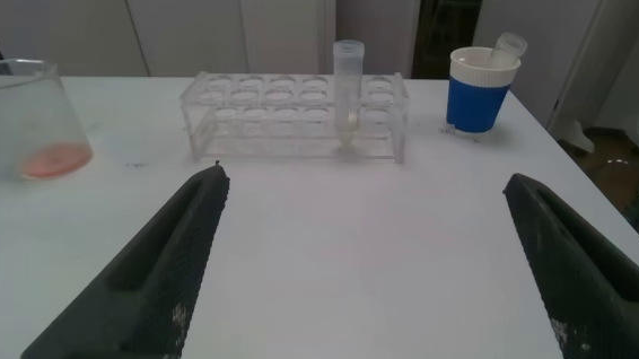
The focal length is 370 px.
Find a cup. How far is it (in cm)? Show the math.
Pixel: (34, 147)
Opposite edges: (34, 61), (34, 178)
Span in pixels = 178 - 61 = 117 px
Real span ≈ 12.3 cm
Distance from the camera = focal length · real span / span in pixels = 370 · 12.3 / 117 = 38.9 cm
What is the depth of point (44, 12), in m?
1.150
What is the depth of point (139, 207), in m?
0.357
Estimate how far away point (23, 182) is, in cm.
38.7
